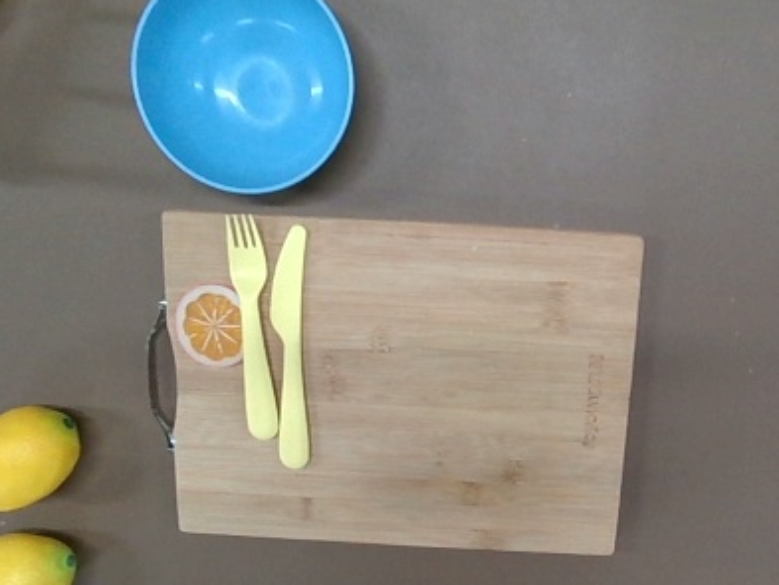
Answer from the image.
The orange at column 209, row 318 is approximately 0.05 m in width.
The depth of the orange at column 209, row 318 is 0.53 m.
